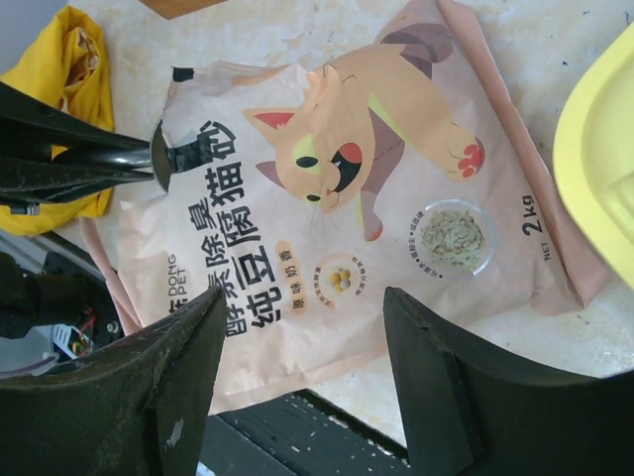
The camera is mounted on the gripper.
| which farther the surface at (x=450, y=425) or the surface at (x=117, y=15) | The surface at (x=117, y=15) |
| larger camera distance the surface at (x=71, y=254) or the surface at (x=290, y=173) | The surface at (x=71, y=254) |
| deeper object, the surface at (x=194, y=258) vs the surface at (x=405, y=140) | The surface at (x=194, y=258) |
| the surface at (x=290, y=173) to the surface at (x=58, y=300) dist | 38.3 centimetres |
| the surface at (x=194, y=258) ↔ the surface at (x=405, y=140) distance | 17.5 centimetres |
